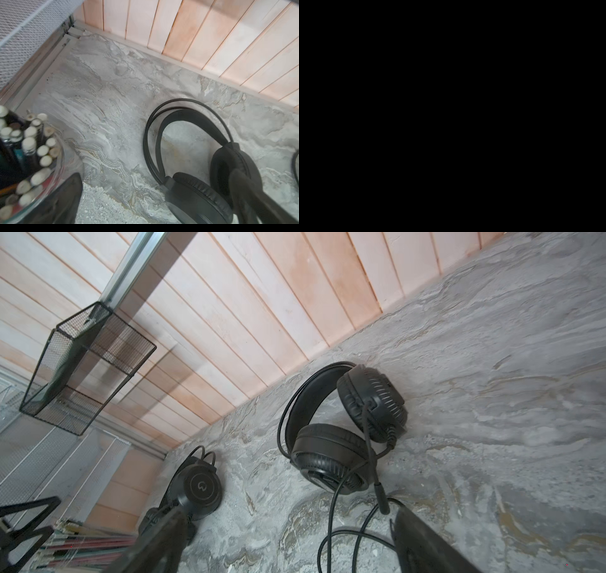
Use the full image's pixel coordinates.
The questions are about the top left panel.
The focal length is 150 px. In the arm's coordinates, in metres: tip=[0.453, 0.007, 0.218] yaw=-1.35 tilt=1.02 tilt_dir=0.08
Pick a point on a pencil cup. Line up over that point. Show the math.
Pencil cup: pixel (3, 164)
Going straight down, the gripper lands at: (127, 186)
Error right in the picture ≈ -0.124 m
Error up in the picture ≈ 0.014 m
Picture right, in the arm's axes = (cos(yaw), sin(yaw)) = (cos(-1.35), sin(-1.35)) = (0.219, -0.976)
Picture up, in the arm's axes = (-sin(yaw), cos(yaw)) = (0.976, 0.219)
Move = error right × picture right + error up × picture up = -0.124 × (0.219, -0.976) + 0.014 × (0.976, 0.219) = (-0.013, 0.124) m
Goal = tip + move = (0.453, 0.007) + (-0.013, 0.124) = (0.440, 0.131) m
Length of the move = √((-0.013)² + 0.124²) = 0.125 m
Lined up to begin with (within 0.02 m)? 0.125 ≥ 0.02, so no
